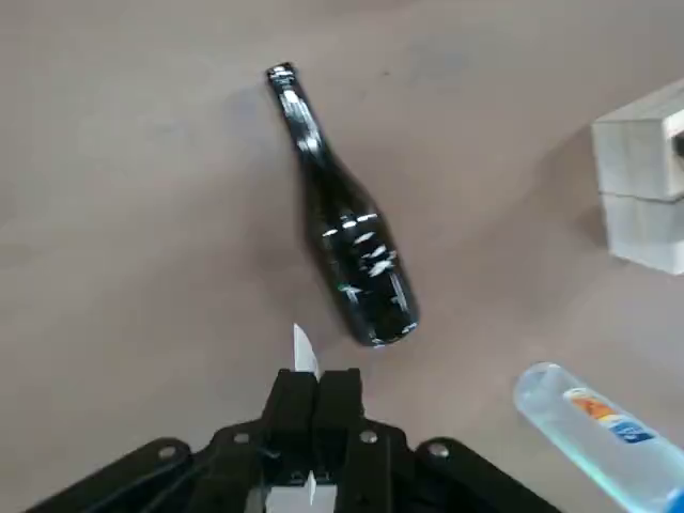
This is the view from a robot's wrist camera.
Depth of the spot at pixel 621,253 from the viewer (inches)? Round it. Just the number.
23
Depth of the spot at pixel 631,412 from the viewer (inches)? Round it. Just the number.
28
Depth of the spot at pixel 304,238 from the viewer (inches)? Round it. Just the number.
18
Depth of the spot at pixel 83,215 from the viewer (inches)? Round it. Just the number.
16
Depth of the spot at pixel 540,149 from the viewer (inches)? Round it. Just the number.
20
